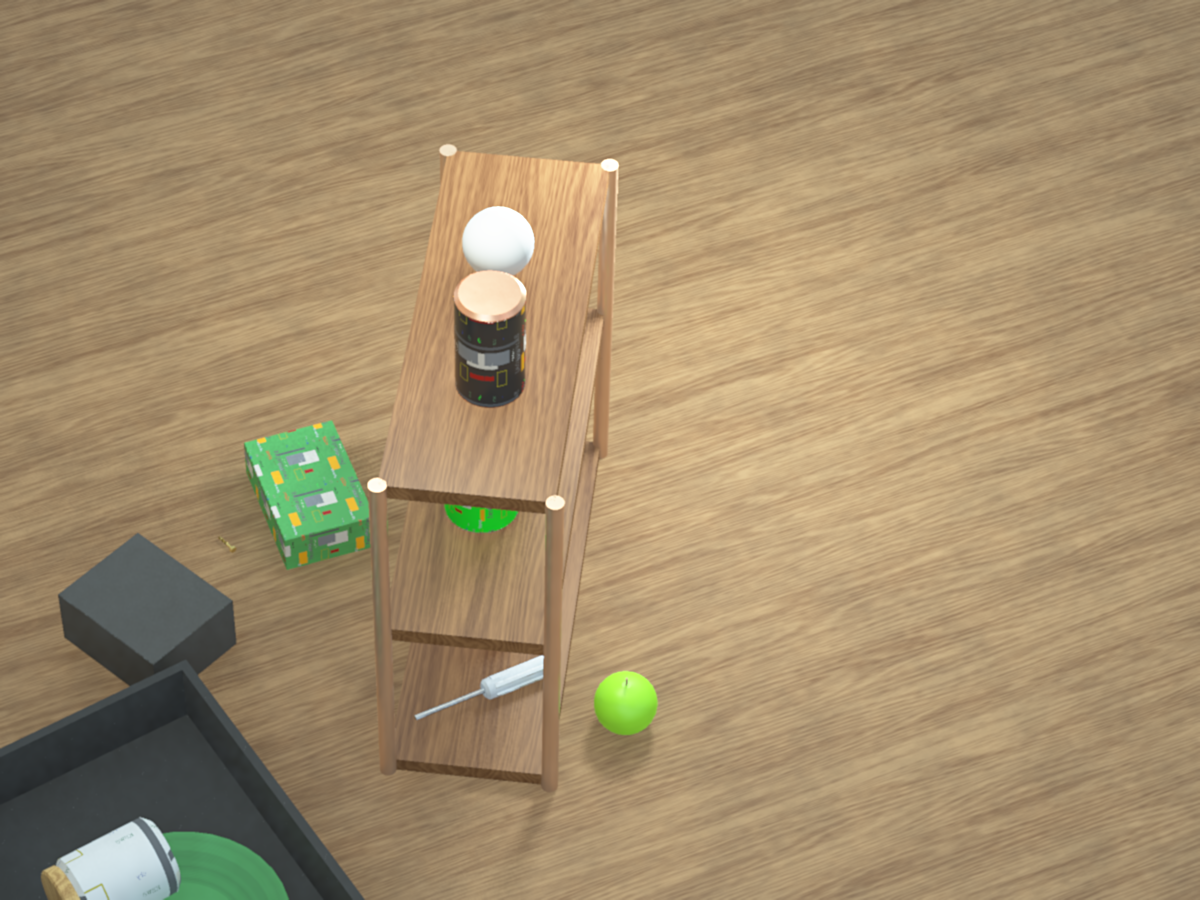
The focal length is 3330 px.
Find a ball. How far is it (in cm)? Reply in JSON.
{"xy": [498, 241], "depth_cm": 317.4}
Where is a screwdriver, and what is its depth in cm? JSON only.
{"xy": [499, 684], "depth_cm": 337.9}
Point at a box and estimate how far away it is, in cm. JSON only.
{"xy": [309, 494], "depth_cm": 353.4}
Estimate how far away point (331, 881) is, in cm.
318.8
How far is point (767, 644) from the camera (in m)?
3.471
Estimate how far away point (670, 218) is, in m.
3.907
